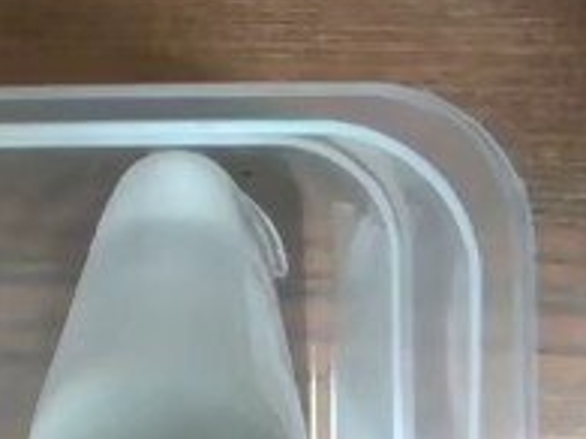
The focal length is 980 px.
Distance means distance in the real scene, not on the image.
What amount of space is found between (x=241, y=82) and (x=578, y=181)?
0.076 metres

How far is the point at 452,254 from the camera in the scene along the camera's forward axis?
22.2 cm

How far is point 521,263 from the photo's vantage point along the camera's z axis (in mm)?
224

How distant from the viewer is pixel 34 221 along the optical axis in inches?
8.27

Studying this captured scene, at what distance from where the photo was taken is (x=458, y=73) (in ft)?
0.714

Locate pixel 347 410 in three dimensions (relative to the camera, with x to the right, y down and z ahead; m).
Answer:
(0.011, 0.043, 0.226)

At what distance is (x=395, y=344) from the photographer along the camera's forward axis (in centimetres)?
22.6

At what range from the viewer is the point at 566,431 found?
0.230 meters

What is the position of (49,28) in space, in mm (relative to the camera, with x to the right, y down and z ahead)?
(-53, -41, 206)

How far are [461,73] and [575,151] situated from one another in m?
0.030

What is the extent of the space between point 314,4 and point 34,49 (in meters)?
0.061

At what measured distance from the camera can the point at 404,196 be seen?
21.9 centimetres

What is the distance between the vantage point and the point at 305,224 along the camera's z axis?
0.218 m

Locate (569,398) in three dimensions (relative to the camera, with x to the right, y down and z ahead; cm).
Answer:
(6.0, 4.0, 22.9)

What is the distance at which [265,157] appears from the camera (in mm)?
215

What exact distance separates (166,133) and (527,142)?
0.256 feet

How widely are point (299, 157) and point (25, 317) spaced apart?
7.0 cm
